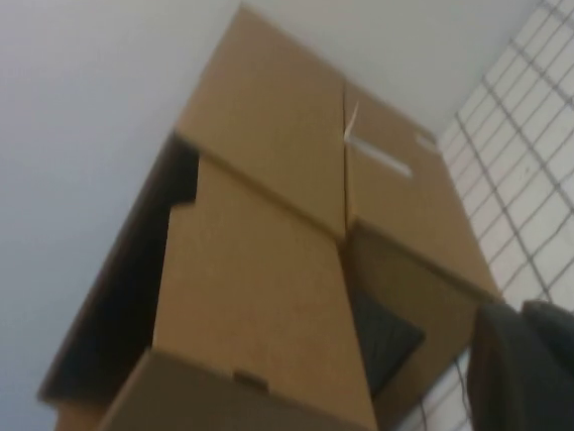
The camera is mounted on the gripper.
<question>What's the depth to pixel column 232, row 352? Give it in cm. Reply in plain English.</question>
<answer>About 28.8 cm.</answer>
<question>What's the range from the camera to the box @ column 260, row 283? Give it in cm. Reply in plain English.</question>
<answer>That's 34.5 cm.</answer>
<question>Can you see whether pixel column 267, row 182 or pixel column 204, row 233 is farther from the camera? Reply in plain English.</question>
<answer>Probably pixel column 267, row 182.</answer>
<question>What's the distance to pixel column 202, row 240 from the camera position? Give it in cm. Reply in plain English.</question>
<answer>It's about 34.3 cm away.</answer>
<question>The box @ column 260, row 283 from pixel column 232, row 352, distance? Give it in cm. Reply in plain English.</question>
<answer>roughly 6.4 cm</answer>
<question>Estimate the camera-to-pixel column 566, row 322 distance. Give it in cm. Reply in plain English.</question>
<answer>Looks like 10.1 cm.</answer>
